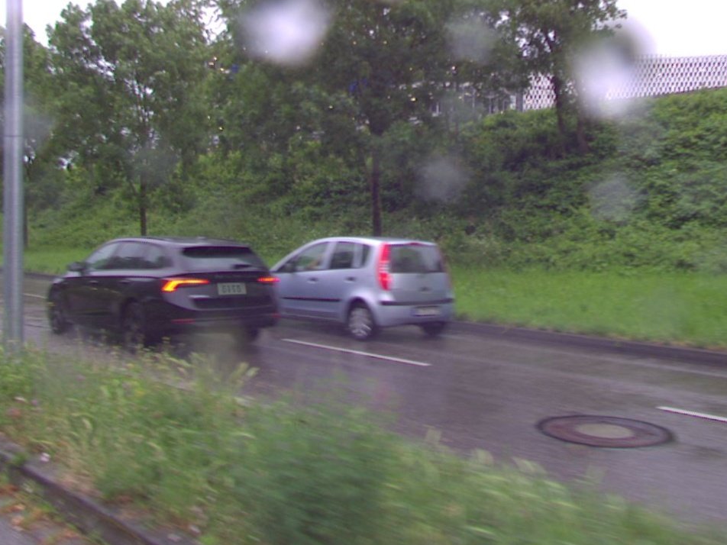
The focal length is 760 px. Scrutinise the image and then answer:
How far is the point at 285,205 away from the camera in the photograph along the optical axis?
34.1 m

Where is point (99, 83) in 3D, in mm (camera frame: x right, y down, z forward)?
(-9856, -6933, 28924)

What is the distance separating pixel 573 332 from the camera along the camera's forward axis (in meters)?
11.4

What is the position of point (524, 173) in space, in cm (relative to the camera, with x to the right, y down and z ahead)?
(588, -350, 2724)

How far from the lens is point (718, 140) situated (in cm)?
2212

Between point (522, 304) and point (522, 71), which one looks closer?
point (522, 304)

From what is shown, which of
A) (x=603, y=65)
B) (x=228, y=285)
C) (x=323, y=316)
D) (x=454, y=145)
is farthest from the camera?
(x=603, y=65)

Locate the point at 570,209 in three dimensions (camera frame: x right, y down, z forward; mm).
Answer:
(6399, -1871, 23020)

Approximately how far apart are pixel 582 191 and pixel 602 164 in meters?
1.54

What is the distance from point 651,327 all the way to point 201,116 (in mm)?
23581

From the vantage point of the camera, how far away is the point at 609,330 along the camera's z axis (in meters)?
10.9

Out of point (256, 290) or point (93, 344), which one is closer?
point (256, 290)

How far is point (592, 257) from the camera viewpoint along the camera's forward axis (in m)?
18.1

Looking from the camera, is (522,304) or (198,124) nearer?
(522,304)

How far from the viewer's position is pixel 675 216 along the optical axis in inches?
798

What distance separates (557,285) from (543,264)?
363cm

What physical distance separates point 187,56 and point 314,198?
26.0 feet

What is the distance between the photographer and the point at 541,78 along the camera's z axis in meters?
26.1

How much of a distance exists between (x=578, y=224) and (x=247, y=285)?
15.4 metres

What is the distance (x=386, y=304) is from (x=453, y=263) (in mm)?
1285

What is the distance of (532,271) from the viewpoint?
62.9ft

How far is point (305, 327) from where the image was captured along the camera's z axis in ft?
30.1

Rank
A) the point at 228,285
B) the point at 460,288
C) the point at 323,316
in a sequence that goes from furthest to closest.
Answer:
the point at 460,288 → the point at 323,316 → the point at 228,285
